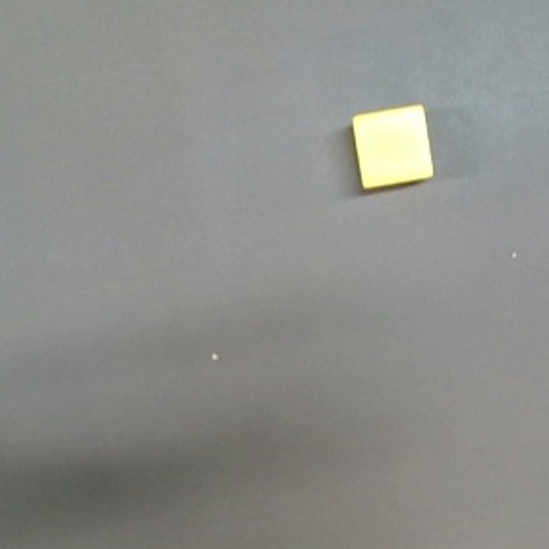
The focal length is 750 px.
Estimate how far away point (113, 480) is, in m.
0.61
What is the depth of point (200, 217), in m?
0.57
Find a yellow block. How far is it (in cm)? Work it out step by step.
Pixel: (393, 138)
Opposite edges: (387, 111), (399, 183)
Span in pixels = sqrt((399 - 387)^2 + (183 - 111)^2) = 73 px
True span: about 5.0 cm
Distance from the camera = focal length * true span / span in pixels = 750 * 5.0 / 73 = 51.4 cm
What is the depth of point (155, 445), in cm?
60.4
